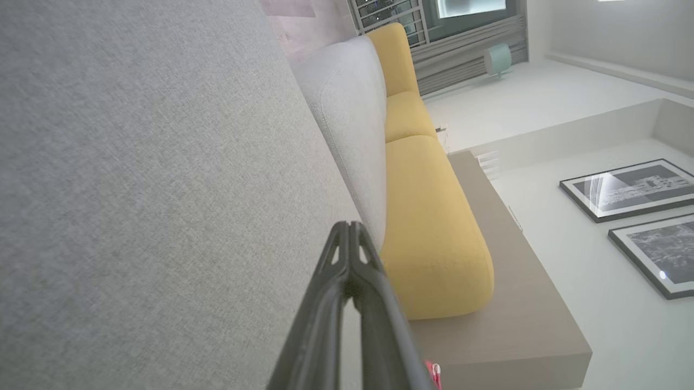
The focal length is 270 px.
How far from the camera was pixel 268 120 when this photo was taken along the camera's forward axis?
0.27 meters

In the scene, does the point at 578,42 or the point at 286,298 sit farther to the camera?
the point at 578,42

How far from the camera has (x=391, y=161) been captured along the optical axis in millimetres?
1418

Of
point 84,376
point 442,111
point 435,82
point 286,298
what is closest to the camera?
point 84,376

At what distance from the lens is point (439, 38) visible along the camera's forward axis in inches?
122.49

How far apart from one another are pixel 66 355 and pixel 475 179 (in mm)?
1761

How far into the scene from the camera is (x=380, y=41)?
2.36 m

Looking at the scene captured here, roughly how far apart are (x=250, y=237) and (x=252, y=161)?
67mm

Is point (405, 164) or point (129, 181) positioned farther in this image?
point (405, 164)

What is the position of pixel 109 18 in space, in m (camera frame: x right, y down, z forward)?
(-0.134, -0.096, 0.143)

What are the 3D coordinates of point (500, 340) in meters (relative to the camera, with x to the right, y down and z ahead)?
(0.513, 0.509, 0.846)

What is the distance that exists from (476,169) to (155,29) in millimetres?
1794

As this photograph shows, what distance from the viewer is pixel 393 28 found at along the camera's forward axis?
2.33 m

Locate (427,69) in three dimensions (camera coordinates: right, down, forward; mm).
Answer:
(995, -1409, 3159)

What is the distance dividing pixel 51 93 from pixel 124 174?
0.04 metres

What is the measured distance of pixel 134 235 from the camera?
0.13 m

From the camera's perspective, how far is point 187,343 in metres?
0.15

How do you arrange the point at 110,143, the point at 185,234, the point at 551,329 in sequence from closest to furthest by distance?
the point at 110,143
the point at 185,234
the point at 551,329

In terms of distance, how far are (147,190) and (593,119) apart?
96.75 inches

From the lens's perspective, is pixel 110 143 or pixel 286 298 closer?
pixel 110 143

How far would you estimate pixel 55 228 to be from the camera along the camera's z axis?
104mm

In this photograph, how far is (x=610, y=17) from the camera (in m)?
2.25

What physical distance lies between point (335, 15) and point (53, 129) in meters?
3.05
